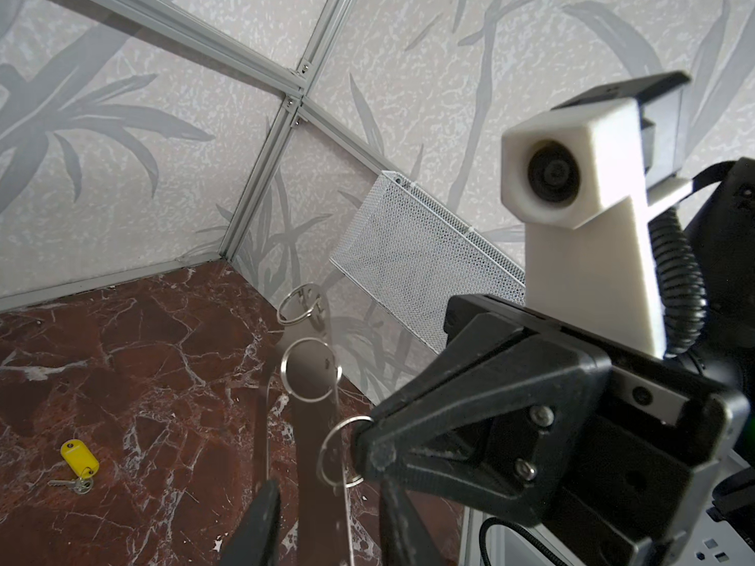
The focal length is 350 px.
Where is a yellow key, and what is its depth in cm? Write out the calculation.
Pixel: (80, 460)
Edge pixels: (66, 441), (93, 475)
Span in the image = √((93 − 66)² + (475 − 441)²) = 43 px
Real span ≈ 4.9 cm
Distance = focal length × real span ÷ span in the image = 350 × 4.9 ÷ 43 = 39.9 cm
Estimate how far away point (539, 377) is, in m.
0.113
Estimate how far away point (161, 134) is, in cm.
53.4
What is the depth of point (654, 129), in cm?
10.1
